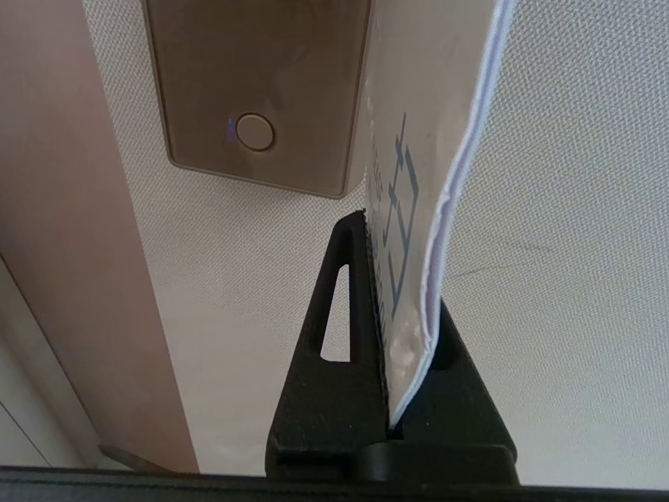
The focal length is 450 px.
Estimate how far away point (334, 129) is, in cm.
15.3
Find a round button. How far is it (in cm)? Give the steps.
Location: (254, 132)
Opposite edges: (255, 114), (255, 151)
Span in pixels = 151 - 114 = 37 px
Physical span ≈ 1.3 cm
Distance from the camera = focal length × physical span / span in pixels = 450 × 1.3 / 37 = 15.8 cm
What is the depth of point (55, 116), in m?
0.375
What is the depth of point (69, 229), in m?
0.470
